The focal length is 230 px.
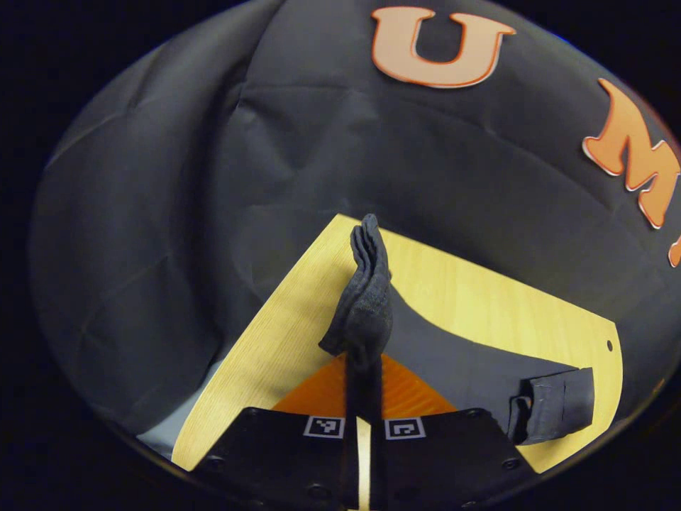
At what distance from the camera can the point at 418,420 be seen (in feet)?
0.200

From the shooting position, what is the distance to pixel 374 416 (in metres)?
0.070

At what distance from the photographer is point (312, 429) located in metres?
0.059

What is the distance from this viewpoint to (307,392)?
9.0 centimetres

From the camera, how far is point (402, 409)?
0.239 feet

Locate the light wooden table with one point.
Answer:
[479, 291]
